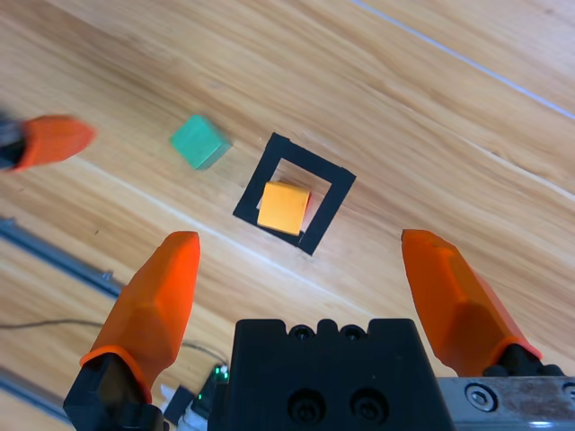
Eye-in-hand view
Input: How far from the camera would you say the point at (138, 289) is in mm?
Output: 103 mm
Input: Please report the distance between the lens and the point at (106, 290). I need it in mm.
Output: 414 mm
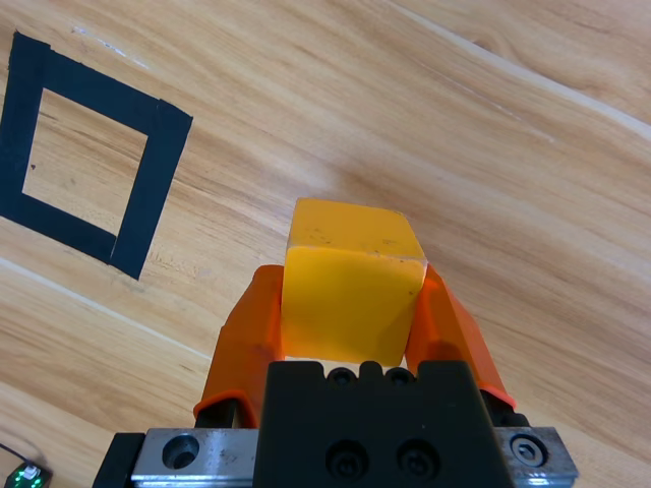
Input: How far from the camera would you say the point at (315, 344) is in mm?
Output: 132 mm
Input: Please report the distance between the lens and the point at (233, 19). I need it in mm.
Output: 191 mm
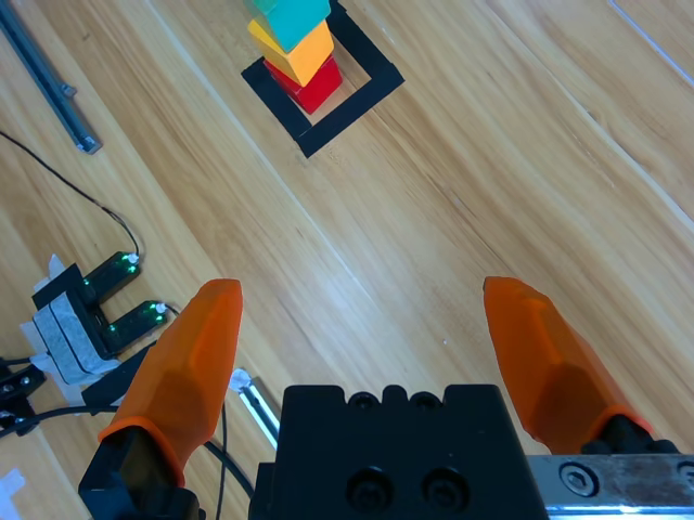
Input: How far from the camera would you say the point at (72, 113) is in mm?
Output: 384 mm
Input: Please report the distance between the lens and the point at (440, 166). I need it in mm.
Output: 336 mm
